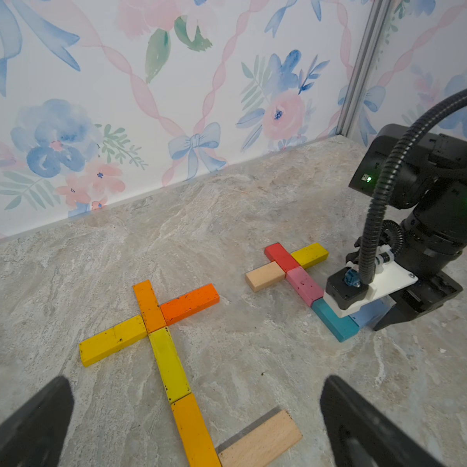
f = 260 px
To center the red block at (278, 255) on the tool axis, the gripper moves 14.0 centimeters to the right and 14.6 centimeters down.
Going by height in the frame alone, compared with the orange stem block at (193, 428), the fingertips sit higher.
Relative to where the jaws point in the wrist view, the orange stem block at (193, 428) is 21.7 centimeters down.
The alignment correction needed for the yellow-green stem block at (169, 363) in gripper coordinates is 3.7 centimeters to the left and 20.0 centimeters down.
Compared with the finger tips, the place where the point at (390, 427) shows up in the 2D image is lower.
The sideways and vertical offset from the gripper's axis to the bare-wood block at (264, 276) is 10.8 centimeters to the right and 15.9 centimeters down.
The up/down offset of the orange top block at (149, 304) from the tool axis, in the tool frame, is 17.8 centimeters down.
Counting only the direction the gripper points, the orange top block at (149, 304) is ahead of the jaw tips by 24.9 centimeters.
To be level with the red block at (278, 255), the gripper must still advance 33.2 centimeters.
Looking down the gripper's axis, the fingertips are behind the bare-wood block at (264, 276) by 29.2 centimeters.
